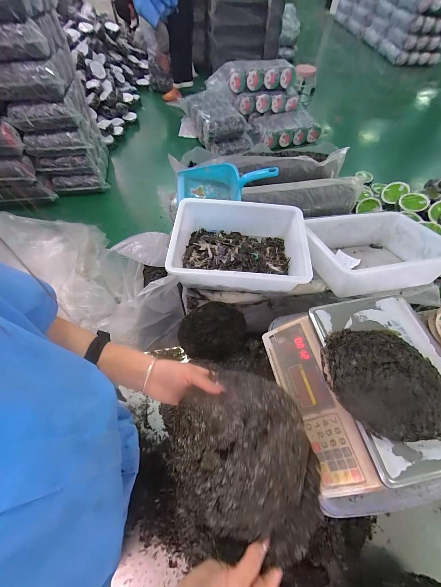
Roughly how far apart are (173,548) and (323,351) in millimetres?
540

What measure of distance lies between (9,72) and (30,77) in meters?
0.141

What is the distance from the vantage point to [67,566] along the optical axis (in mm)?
196

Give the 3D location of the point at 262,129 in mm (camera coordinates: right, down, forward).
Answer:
(405, -1594, 2349)

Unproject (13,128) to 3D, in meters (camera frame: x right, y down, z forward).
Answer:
(-1.366, -1.093, 1.602)

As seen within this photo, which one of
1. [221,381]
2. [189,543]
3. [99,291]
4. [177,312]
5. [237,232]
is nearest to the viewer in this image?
[221,381]

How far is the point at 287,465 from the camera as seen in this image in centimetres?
32.5

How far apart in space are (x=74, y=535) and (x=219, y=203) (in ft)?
2.219

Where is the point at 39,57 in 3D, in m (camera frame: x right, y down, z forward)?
(-1.127, -1.468, 1.507)

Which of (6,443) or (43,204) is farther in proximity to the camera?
(43,204)

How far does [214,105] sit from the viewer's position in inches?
90.78

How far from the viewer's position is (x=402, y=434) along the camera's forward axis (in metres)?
0.389

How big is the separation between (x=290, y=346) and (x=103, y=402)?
0.393m

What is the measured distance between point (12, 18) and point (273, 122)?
193.0 cm

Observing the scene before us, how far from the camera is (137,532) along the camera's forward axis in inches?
21.07

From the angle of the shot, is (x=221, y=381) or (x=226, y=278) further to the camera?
(x=226, y=278)

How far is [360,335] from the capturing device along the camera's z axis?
1.573 ft

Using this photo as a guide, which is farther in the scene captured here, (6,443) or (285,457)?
(285,457)

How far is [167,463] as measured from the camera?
0.603 meters

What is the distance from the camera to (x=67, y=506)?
0.197 metres

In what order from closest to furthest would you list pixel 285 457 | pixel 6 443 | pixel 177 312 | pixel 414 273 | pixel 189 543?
pixel 6 443, pixel 285 457, pixel 189 543, pixel 414 273, pixel 177 312

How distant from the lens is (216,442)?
359 millimetres

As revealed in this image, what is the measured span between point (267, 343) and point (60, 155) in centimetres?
216.0
